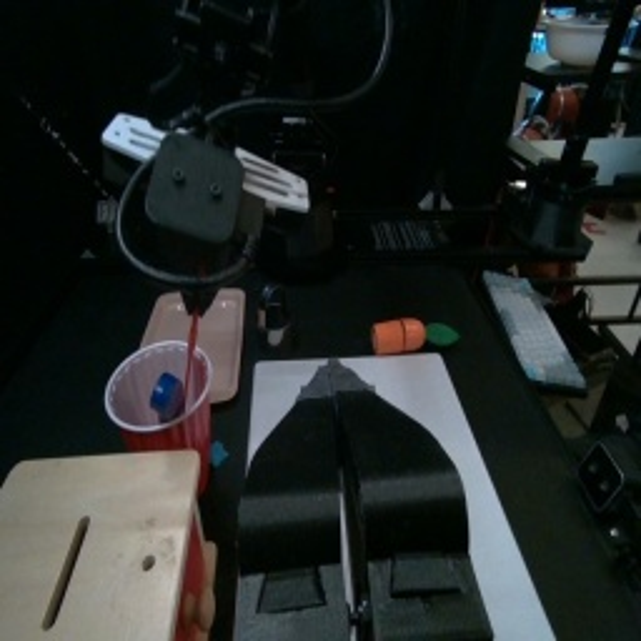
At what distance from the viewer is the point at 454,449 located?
0.470 metres

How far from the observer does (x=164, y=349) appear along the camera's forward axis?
1.404ft

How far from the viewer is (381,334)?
587mm
